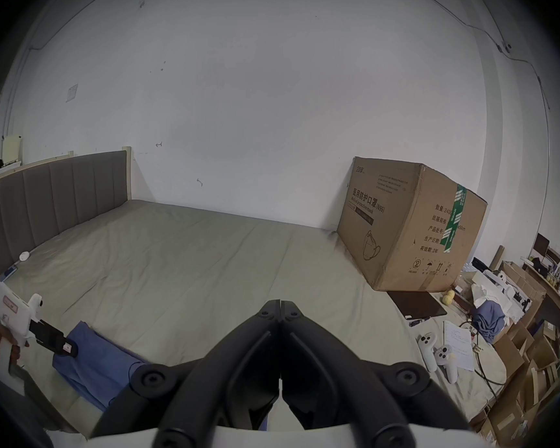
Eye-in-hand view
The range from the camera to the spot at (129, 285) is forty-one centimetres.
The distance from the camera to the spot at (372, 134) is ninety-seven centimetres.
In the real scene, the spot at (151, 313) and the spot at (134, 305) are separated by six centimetres, point to point.
